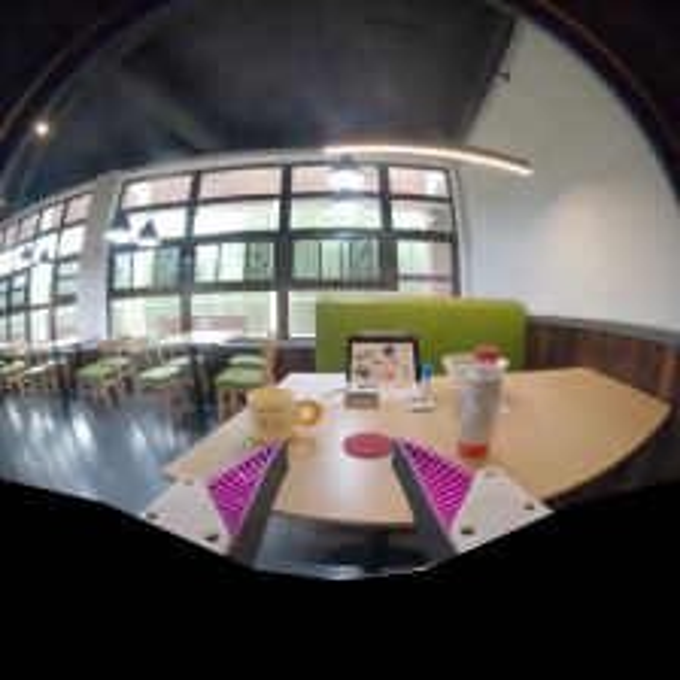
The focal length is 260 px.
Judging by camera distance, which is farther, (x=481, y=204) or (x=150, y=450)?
(x=481, y=204)

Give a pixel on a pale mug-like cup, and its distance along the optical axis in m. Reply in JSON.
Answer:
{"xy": [274, 411], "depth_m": 0.450}

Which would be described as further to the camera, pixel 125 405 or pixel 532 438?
pixel 125 405

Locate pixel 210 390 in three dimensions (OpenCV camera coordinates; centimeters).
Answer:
(-149.2, 58.9, 273.2)

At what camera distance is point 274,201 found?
310.1 cm

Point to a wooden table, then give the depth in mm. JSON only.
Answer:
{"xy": [547, 426], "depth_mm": 414}

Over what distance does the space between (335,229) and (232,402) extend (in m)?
2.374

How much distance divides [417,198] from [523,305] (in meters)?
2.404

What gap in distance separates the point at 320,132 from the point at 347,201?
1.288 m

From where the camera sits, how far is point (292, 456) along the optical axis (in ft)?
1.361

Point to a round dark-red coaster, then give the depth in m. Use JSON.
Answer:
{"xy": [368, 444], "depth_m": 0.452}

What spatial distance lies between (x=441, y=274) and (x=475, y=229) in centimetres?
80.7

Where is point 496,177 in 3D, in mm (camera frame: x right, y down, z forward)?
(1452, -1511, 1808)

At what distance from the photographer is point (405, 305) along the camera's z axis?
144.3 centimetres

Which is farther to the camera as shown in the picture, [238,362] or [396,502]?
[238,362]

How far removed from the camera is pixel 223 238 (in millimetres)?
3047

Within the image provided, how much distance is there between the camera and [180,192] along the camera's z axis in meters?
2.859

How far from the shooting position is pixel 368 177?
10.194 feet

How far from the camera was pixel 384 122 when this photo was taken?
233.1cm

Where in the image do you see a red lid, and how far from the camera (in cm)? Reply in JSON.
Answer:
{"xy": [487, 353], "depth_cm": 36.5}

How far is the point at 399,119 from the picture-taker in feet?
7.328
